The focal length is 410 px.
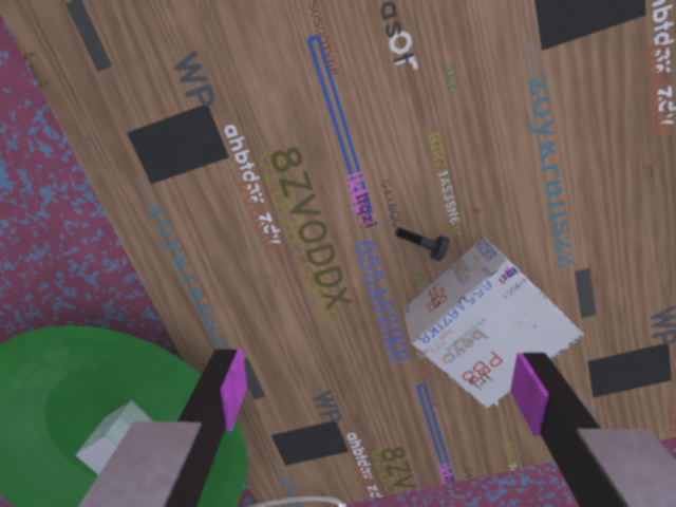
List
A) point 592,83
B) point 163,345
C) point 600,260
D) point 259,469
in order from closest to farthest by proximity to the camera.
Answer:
point 592,83
point 600,260
point 163,345
point 259,469

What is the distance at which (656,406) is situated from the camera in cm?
27.2

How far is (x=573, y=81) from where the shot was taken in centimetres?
20.7

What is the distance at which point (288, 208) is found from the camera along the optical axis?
0.236 metres

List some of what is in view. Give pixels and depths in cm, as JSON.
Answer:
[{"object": "plate", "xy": [75, 399], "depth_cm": 28.4}, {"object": "box", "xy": [485, 322], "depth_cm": 21.2}, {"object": "bolt", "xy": [426, 243], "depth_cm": 22.9}]

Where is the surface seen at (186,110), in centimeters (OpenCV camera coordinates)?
(-8.1, -7.6, 22.0)

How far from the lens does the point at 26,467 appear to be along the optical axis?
0.968 ft

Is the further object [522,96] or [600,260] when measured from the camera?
[600,260]

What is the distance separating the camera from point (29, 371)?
0.268 m

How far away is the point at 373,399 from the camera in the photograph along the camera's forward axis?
0.916 feet

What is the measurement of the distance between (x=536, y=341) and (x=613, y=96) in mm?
131

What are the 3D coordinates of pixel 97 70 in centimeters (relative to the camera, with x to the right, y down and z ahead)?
(-12.5, -9.5, 21.4)

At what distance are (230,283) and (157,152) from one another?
0.280ft

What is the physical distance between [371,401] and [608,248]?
0.174 m

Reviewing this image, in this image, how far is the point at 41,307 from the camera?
268mm

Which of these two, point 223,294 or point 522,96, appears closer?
point 522,96

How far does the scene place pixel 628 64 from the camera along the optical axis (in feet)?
0.669

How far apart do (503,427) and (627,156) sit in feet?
0.612
